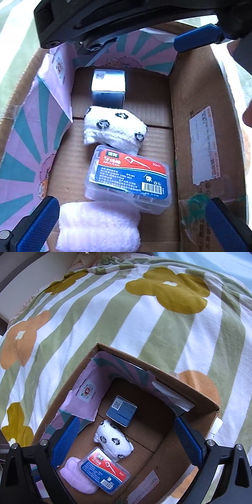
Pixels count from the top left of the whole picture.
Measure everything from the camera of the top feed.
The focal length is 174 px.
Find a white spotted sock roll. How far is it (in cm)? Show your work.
Pixel: (113, 130)
Endpoints: (83, 122), (144, 135)
Size in pixels = sqrt((144 - 83)^2 + (135 - 122)^2) = 62 px
Physical size ≈ 6.6 cm
Depth = focal length * physical size / size in pixels = 174 * 6.6 / 62 = 18.5 cm
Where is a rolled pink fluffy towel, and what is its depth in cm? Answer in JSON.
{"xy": [99, 233], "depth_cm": 13.7}
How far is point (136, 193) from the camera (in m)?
0.141
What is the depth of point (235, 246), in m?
0.065
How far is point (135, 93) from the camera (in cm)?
22.3
